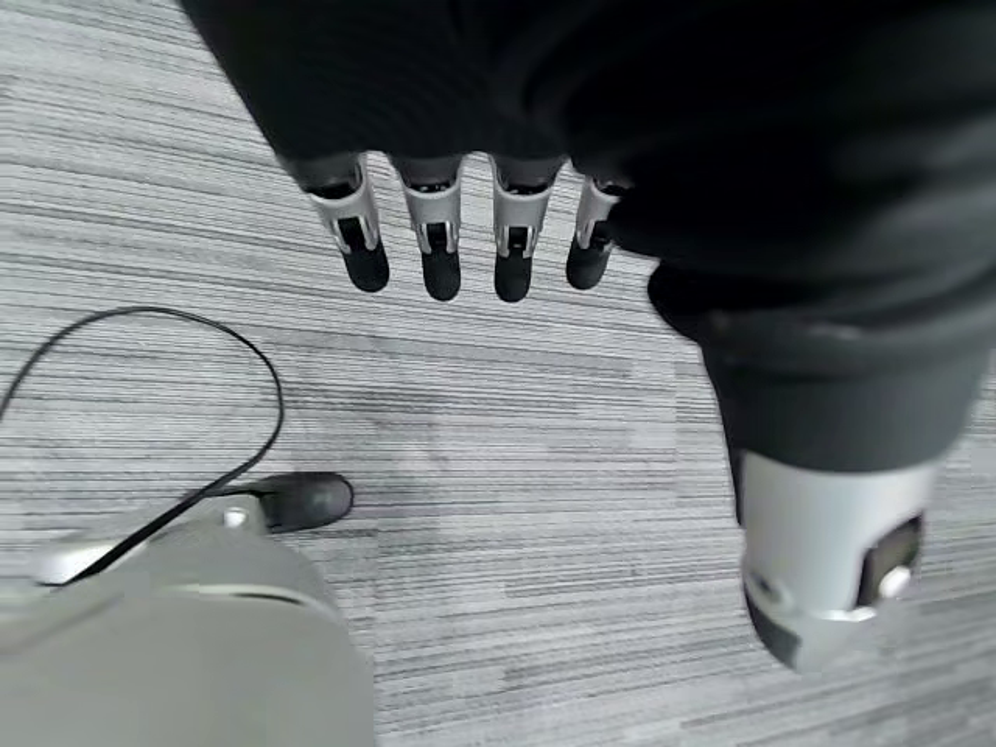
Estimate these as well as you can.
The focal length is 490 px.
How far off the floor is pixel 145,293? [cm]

About 0.0 centimeters.

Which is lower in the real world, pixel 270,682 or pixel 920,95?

Pixel 270,682.

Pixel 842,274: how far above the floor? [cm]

About 62.3 centimeters.

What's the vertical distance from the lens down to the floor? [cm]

About 64.8 centimeters.

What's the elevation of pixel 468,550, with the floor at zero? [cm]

About 0.0 centimeters.

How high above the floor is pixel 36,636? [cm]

About 42.8 centimeters.

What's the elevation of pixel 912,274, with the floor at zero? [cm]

About 62.6 centimeters.

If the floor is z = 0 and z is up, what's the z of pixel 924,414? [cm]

About 61.0 centimeters.

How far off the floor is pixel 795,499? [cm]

About 59.2 centimeters.

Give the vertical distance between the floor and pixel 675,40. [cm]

About 62.1 centimeters.

